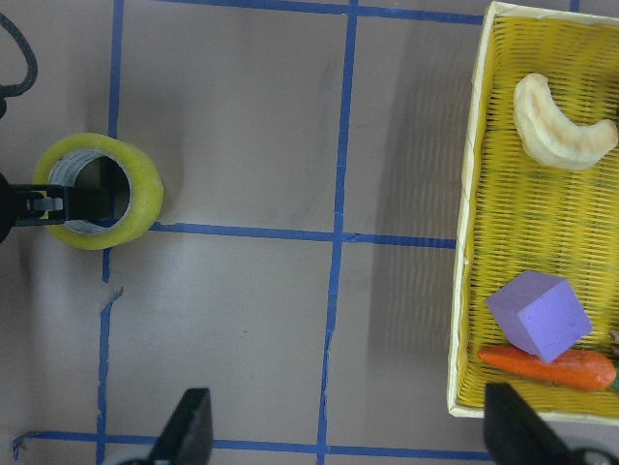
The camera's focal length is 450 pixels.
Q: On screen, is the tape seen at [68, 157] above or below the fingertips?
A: above
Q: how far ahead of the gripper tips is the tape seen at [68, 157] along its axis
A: around 273 mm
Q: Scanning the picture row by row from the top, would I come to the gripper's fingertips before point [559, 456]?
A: yes
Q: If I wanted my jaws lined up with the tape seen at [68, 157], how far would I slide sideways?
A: 245 mm to the left
